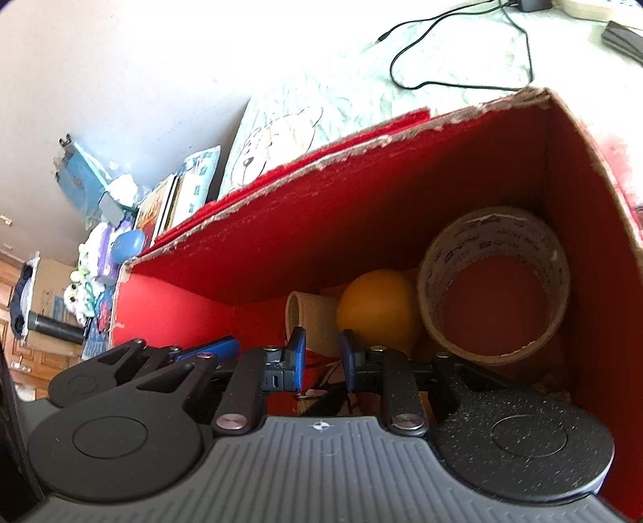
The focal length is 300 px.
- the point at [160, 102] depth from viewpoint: 45.9 cm
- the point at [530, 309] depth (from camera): 14.7 cm
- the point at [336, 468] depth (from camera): 4.4 cm
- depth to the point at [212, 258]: 18.6 cm
